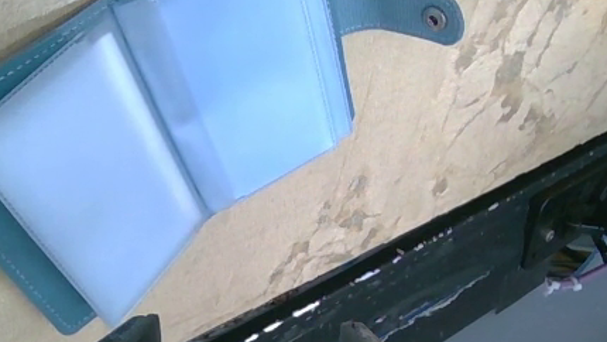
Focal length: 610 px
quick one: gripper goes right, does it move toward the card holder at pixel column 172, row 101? no
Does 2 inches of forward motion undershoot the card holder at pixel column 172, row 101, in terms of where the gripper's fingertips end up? yes
